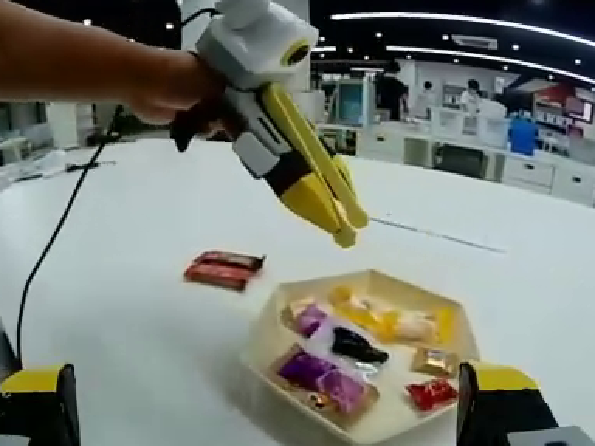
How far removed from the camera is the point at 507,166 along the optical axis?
6.422ft

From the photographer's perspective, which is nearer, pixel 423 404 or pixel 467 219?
pixel 423 404

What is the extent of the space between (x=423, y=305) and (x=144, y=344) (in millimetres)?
287

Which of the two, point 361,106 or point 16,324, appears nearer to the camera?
point 16,324

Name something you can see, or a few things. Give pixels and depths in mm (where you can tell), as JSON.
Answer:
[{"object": "red snack packet", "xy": [225, 274], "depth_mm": 388}, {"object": "hexagonal beige tray", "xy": [290, 391], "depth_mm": 220}, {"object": "black cable", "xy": [58, 231]}, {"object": "white table", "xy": [552, 279]}]

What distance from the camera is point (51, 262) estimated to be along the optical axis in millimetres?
406

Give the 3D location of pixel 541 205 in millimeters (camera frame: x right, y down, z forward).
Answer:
(728, -53, 773)

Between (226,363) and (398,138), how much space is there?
7.884 ft

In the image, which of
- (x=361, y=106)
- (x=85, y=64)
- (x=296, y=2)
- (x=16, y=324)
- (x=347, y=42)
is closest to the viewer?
(x=85, y=64)

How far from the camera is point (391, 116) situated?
3.921 meters

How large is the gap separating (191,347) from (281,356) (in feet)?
0.291

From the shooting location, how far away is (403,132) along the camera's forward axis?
2.428 meters

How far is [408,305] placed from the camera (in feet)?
1.094

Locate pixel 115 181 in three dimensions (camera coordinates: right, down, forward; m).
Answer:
(-0.549, -0.126, 0.878)

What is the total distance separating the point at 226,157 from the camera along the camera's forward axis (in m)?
1.226

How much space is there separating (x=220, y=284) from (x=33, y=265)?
0.321 m

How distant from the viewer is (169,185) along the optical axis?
32.84 inches

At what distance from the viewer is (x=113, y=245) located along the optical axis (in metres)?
0.476
